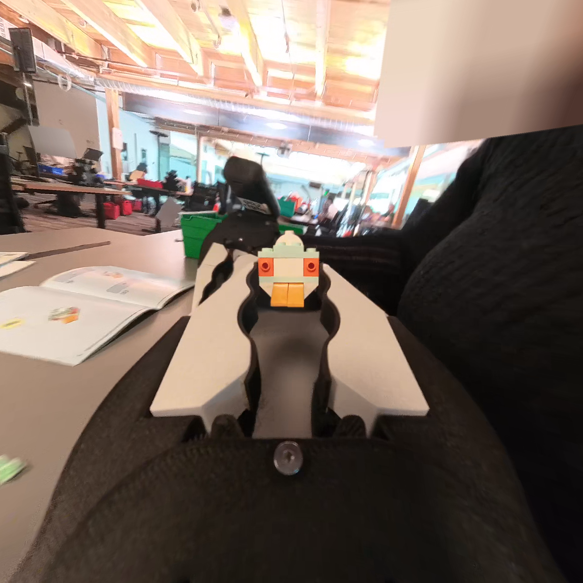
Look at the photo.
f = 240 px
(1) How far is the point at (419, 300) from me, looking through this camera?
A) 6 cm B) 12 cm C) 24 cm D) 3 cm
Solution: C
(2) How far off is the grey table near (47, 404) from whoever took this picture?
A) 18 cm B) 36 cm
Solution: A
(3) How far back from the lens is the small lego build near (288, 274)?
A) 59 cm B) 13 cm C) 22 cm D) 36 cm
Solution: B
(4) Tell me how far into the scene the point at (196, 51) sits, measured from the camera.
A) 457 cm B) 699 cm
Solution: A
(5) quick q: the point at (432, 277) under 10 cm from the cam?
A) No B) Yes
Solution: A
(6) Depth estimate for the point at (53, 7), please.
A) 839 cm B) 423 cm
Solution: B
